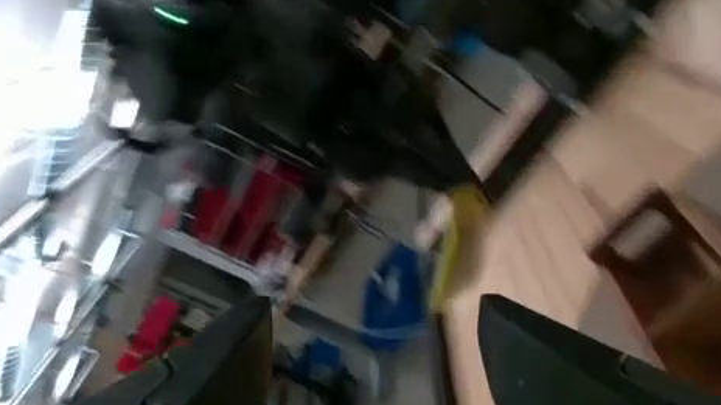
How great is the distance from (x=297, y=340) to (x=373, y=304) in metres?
1.023

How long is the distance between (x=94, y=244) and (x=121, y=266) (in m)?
0.336

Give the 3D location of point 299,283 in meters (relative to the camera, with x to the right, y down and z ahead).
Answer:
(-0.293, 0.385, 2.362)

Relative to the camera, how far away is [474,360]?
57.3cm

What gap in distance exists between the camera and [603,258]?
0.385m

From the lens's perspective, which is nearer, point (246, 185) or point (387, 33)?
point (387, 33)

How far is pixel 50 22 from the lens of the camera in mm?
3676

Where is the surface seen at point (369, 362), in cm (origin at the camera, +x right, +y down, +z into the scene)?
(5.1, 100.5, 310.8)

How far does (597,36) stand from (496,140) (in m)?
0.223

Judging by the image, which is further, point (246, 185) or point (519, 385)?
point (246, 185)

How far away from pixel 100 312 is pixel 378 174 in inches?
202.85

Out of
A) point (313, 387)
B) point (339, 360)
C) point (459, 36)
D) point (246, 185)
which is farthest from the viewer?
point (246, 185)

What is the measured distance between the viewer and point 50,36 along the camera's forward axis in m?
3.713

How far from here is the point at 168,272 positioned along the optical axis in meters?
5.027

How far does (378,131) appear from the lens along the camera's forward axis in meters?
0.296

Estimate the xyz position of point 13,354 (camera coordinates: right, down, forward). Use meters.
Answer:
(-3.209, 1.403, 4.367)

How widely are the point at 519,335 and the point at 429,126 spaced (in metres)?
0.222

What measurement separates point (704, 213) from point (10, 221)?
4622 millimetres

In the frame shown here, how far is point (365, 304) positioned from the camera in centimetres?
323.0

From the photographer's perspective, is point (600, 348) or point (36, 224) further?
point (36, 224)

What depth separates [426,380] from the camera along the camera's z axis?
2.414 metres

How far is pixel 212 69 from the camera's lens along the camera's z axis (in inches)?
11.19

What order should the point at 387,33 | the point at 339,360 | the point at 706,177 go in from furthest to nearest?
the point at 339,360 → the point at 706,177 → the point at 387,33
